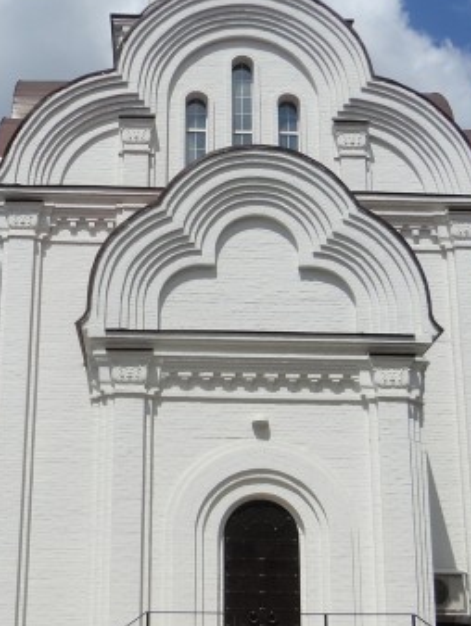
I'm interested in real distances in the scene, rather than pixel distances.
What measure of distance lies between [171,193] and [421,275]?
4196 millimetres

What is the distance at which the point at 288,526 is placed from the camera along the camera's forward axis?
15.9m

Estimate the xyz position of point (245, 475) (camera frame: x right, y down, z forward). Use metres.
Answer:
(0.15, 2.45, 15.88)

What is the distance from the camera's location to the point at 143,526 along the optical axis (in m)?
15.3

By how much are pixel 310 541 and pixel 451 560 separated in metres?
2.86

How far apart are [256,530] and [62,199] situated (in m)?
6.90

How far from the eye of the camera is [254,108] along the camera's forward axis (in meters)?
20.0

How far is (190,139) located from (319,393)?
6.00 metres

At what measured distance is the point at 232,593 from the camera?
51.0 ft

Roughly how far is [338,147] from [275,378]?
5367 millimetres

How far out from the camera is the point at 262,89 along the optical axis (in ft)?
66.0

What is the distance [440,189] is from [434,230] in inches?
32.7

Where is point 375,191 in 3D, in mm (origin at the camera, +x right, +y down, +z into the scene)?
(2522, -2189, 19496)

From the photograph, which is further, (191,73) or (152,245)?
(191,73)

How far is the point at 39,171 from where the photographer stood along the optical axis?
750 inches

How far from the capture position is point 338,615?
15259 mm

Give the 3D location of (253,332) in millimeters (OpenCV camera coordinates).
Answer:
(263, 304, 16255)

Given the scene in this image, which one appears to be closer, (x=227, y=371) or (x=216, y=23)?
(x=227, y=371)

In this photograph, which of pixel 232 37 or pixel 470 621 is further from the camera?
pixel 232 37

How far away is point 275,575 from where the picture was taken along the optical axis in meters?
15.7

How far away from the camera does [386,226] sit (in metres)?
17.2
